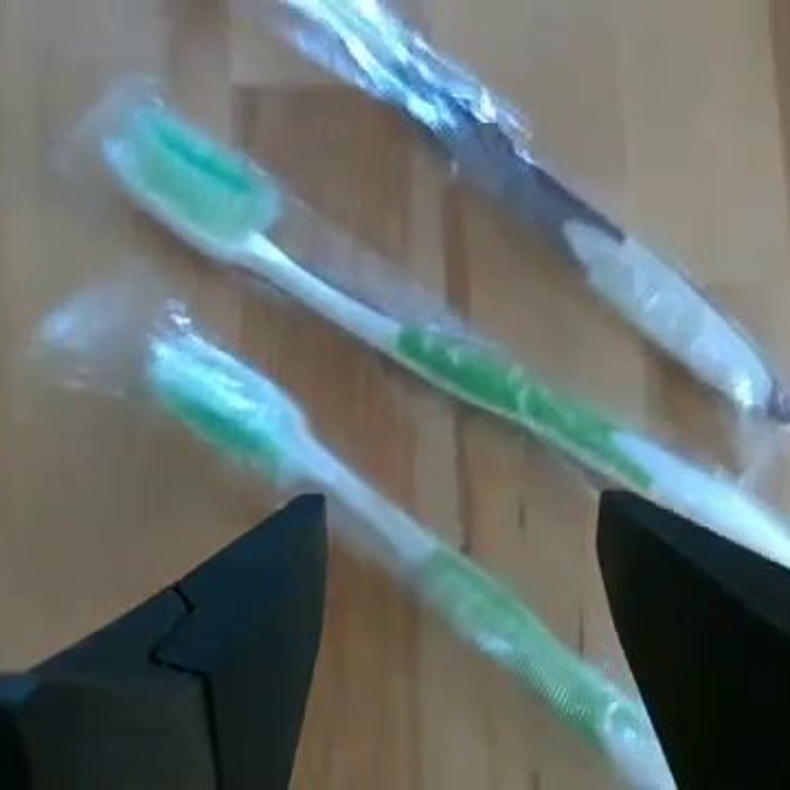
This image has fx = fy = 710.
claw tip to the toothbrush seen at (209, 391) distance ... 55 mm
